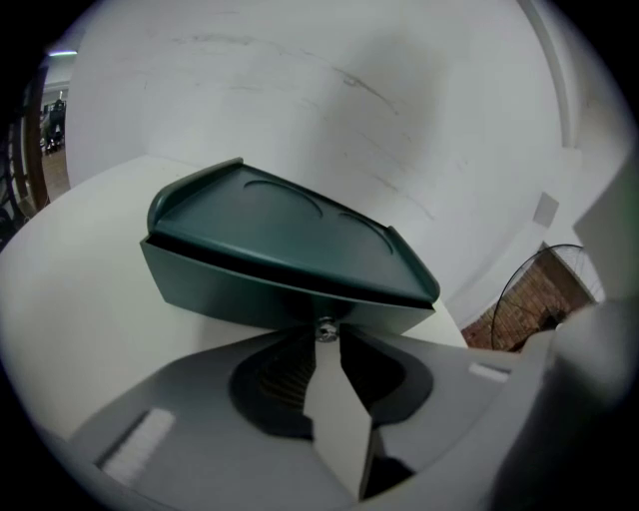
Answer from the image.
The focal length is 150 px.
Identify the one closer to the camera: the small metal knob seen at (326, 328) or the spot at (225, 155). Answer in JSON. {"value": "small metal knob seen at (326, 328)"}
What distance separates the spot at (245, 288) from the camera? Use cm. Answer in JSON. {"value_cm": 8.5}
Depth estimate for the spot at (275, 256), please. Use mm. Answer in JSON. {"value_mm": 88}
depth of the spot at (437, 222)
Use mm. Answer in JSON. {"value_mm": 417}
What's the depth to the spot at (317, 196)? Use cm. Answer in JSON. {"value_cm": 17.3}
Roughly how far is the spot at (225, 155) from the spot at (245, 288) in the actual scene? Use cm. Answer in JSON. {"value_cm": 30.8}
